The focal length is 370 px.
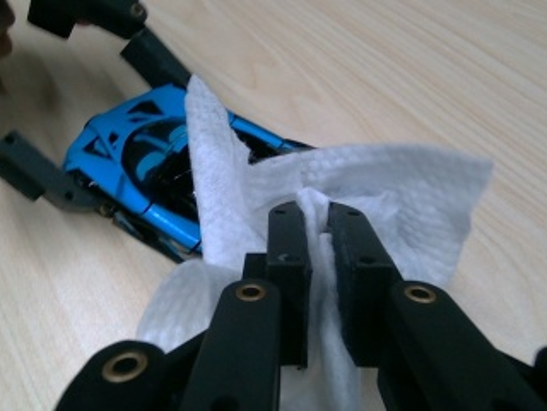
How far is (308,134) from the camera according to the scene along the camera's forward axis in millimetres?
188

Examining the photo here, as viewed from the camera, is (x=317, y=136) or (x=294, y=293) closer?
(x=294, y=293)

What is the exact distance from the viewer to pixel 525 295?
14.1 cm

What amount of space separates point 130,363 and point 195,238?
0.062 meters

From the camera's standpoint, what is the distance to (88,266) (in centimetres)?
14.9

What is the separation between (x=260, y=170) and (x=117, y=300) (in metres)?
0.074

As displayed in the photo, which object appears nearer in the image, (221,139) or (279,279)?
(279,279)

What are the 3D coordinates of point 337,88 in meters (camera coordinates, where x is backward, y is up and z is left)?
(-0.207, 0.066, -0.036)

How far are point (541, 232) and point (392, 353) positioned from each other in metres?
0.129

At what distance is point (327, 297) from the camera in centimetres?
8.7

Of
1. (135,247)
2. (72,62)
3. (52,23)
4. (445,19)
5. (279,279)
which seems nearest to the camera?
(279,279)

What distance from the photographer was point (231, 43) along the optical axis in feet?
0.760

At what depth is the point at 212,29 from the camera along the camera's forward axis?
24.0 cm

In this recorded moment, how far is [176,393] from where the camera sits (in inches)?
2.34

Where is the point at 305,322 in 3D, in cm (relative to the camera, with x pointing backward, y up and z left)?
(-7.8, -2.4, -0.7)

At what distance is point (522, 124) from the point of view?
0.191 meters
